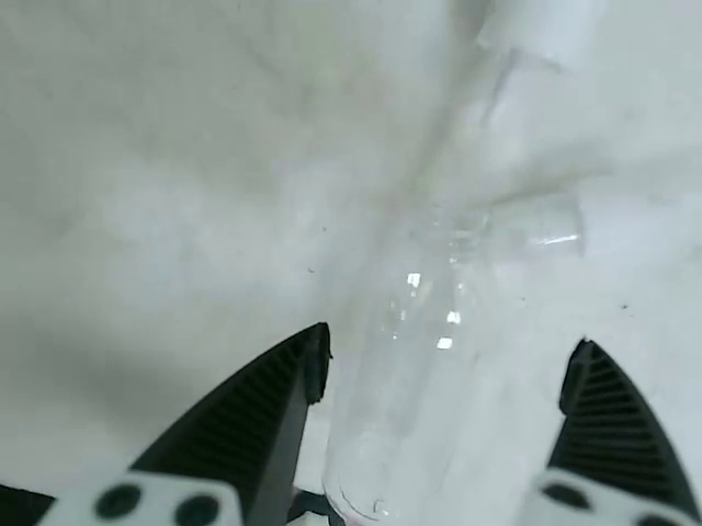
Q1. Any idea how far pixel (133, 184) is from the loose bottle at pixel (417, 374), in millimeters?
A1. 112 millimeters.

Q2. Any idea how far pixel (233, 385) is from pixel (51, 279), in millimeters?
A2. 101 millimeters.

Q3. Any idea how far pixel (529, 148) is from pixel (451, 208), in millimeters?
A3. 27 millimeters.

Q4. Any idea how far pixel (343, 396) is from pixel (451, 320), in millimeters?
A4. 50 millimeters.

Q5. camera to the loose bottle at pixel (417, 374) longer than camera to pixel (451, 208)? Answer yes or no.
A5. Yes.

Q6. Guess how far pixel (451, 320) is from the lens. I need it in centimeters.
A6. 16.5 centimeters.

